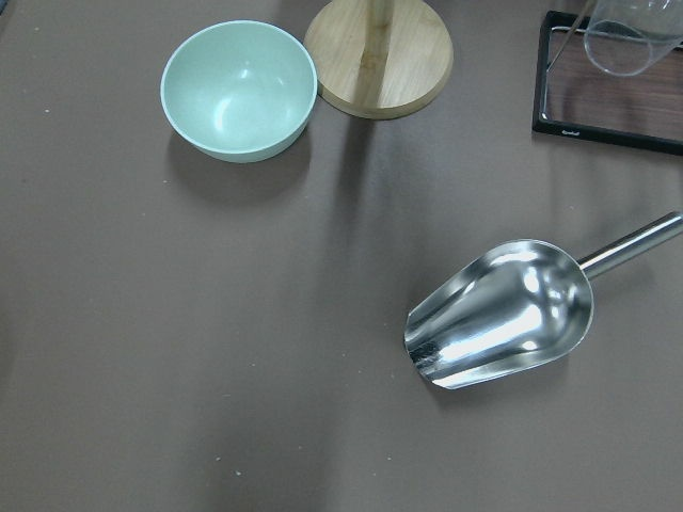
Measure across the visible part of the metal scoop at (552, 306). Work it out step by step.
Actual size ≈ 9.2 cm
Edges: (529, 240), (568, 351)
Size in pixels = √((568 − 529)² + (351 − 240)²) = 118 px
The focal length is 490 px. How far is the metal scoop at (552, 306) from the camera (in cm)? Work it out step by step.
Distance = focal length × actual size ÷ size in pixels = 490 × 9.2 ÷ 118 = 38.2 cm
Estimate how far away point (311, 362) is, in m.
0.411
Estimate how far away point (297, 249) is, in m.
0.441
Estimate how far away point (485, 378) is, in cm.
39.0
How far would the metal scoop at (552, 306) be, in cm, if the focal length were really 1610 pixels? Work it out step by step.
Distance = focal length × actual size ÷ size in pixels = 1610 × 9.2 ÷ 118 = 125.5 cm
